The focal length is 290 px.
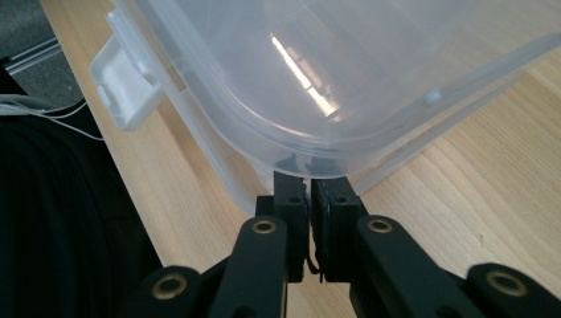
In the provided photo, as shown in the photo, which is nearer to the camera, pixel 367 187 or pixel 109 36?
pixel 367 187

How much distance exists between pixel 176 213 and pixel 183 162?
0.05 metres

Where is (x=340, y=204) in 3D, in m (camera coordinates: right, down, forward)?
(0.016, 0.012, 0.077)

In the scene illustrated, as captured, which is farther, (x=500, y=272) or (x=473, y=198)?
(x=473, y=198)

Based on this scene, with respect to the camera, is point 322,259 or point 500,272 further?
point 322,259

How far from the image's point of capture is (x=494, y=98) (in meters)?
0.26

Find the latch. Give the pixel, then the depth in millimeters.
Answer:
(126, 82), 211 millimeters

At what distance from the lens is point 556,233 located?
0.22 meters

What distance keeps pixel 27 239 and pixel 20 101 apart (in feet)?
0.65

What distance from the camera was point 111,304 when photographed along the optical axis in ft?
0.78

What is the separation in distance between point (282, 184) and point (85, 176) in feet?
0.88

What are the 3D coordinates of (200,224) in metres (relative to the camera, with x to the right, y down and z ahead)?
(-0.066, 0.054, 0.238)

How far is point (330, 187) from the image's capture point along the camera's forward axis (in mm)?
88

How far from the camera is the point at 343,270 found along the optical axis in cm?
7.8

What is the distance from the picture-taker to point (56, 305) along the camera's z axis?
0.21m

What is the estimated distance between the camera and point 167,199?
248mm

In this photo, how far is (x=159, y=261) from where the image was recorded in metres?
0.28

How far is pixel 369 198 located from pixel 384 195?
0.040 feet
